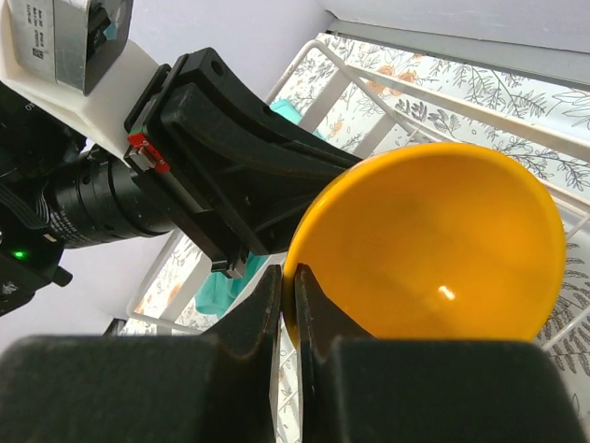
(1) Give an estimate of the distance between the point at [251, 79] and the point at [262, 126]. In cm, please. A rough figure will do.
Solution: Roughly 50 cm in a straight line.
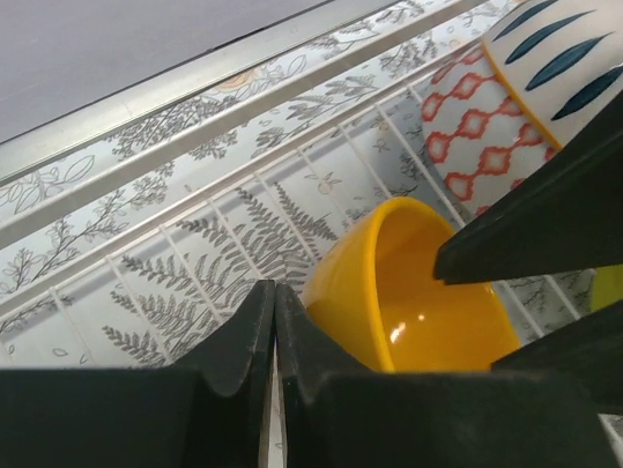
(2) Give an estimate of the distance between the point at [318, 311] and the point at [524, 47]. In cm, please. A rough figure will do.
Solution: Roughly 16 cm in a straight line.
